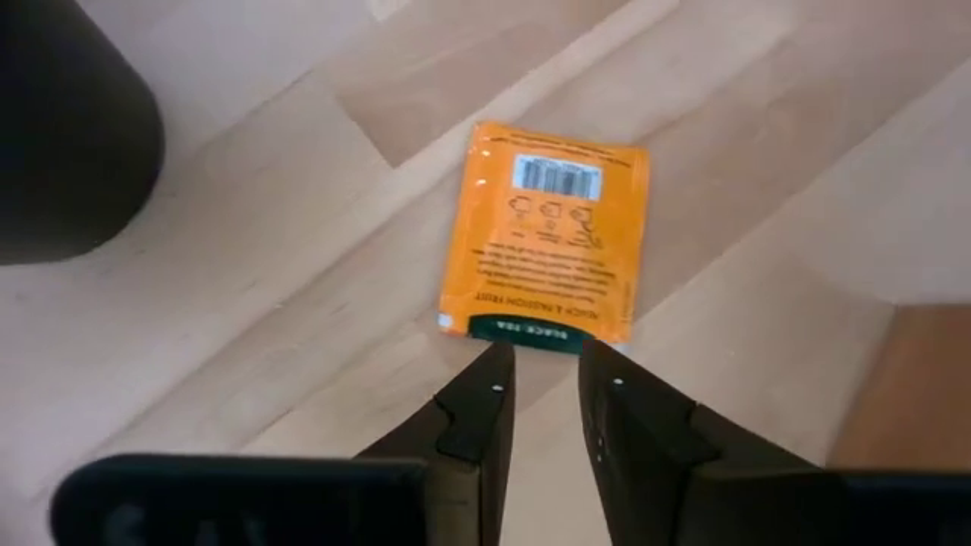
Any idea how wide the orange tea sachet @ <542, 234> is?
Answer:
It measures about 65 mm.
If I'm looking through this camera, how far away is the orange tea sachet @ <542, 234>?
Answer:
It's 168 mm away.
